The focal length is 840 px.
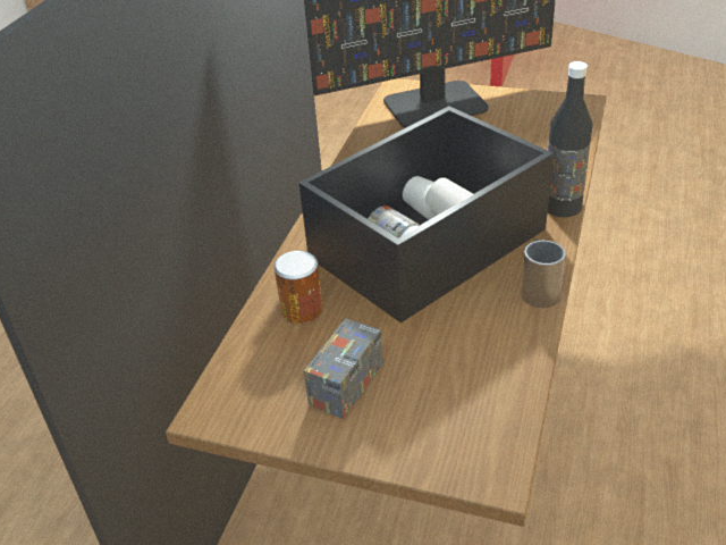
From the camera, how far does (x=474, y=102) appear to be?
2.018m

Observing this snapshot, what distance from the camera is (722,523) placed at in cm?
207.1

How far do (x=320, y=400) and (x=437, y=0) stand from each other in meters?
1.016

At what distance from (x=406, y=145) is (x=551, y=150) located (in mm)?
273

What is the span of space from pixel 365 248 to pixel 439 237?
0.125m

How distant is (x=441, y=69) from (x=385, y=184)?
48.7 cm

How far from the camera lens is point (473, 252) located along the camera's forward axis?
149.9 cm

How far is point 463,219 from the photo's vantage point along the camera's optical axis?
4.695 ft

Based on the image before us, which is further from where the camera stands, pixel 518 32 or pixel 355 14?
pixel 518 32

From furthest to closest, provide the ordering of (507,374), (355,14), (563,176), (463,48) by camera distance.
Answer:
(463,48), (355,14), (563,176), (507,374)

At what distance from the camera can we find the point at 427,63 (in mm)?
1958

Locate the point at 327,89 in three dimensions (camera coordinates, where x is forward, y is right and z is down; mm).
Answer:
(1918, -82, -418)

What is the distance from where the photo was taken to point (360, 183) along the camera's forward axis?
1.592 metres

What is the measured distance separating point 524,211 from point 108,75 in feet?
2.513

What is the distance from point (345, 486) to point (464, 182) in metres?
0.920

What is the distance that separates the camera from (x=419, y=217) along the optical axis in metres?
1.681

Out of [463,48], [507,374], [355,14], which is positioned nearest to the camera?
[507,374]

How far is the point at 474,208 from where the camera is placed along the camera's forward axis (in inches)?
56.61

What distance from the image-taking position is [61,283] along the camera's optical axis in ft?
4.321

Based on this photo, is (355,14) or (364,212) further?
(355,14)

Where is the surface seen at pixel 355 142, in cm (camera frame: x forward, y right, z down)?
(192.8, -1.7, -29.8)

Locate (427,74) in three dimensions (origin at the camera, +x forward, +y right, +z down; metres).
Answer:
(1.988, 0.151, -0.466)

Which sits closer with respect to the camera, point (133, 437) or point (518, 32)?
point (133, 437)
